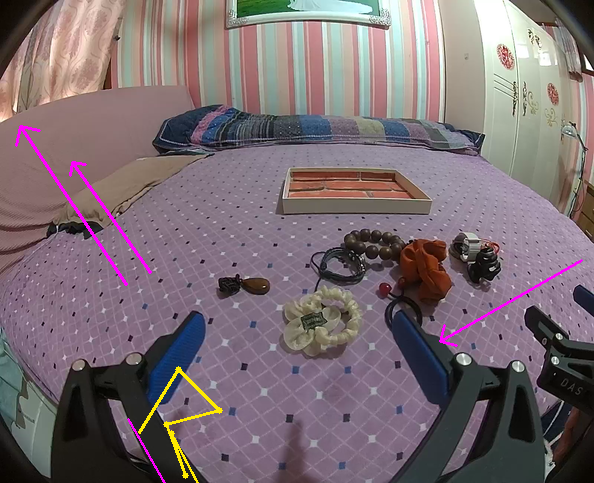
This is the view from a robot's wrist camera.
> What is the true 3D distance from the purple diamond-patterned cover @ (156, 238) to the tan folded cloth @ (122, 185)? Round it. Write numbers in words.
Forty-nine centimetres
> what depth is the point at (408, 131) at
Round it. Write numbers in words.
One hundred seventeen centimetres
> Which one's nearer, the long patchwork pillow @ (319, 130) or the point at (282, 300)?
The point at (282, 300)
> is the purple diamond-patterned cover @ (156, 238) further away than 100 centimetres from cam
No
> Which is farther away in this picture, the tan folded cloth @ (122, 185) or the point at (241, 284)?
The tan folded cloth @ (122, 185)
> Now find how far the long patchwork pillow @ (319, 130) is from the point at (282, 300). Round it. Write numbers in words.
One hundred sixteen centimetres
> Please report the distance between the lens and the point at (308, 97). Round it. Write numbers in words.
One hundred sixty centimetres
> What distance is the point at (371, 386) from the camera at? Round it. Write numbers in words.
Eighteen centimetres
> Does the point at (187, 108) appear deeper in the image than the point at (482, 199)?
Yes
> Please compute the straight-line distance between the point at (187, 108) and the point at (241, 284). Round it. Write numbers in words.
One hundred eighty-nine centimetres
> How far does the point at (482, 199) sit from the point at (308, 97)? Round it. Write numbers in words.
One hundred fifty-seven centimetres
